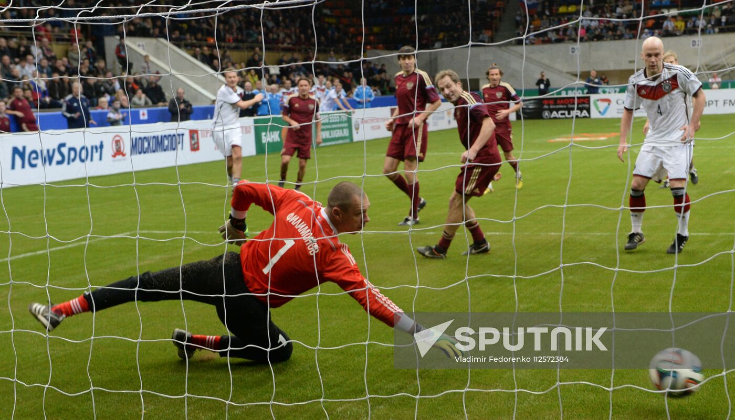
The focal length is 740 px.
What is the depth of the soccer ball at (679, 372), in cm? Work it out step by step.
Opposite edges: (648, 373), (702, 373)
Real size ≈ 27.2 cm
Size in pixels = 702 - 648 = 54 px
Distance = focal length × real size / size in pixels = 740 × 27.2 / 54 = 372.7 cm
